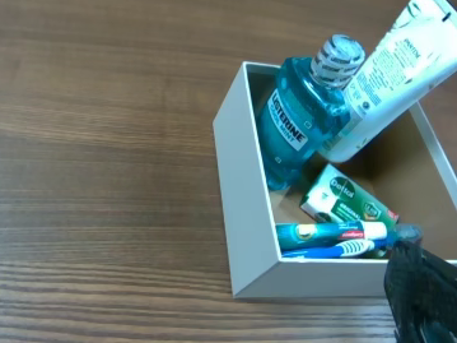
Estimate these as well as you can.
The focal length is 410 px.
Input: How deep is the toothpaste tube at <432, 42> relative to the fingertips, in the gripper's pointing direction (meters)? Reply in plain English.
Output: 0.245 metres or so.
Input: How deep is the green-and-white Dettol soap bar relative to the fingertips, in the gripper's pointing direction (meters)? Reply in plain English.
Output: 0.256 metres or so.
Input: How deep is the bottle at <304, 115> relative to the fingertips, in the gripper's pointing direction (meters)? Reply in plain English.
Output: 0.240 metres or so.
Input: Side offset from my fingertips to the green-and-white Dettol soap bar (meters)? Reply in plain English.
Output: 0.145 metres right, approximately.
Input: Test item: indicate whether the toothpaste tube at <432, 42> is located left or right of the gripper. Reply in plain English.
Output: Right for the toothpaste tube at <432, 42>.
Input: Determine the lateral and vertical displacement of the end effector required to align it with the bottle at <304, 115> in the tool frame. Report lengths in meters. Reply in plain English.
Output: Move the gripper 0.096 metres right and 0.081 metres down.
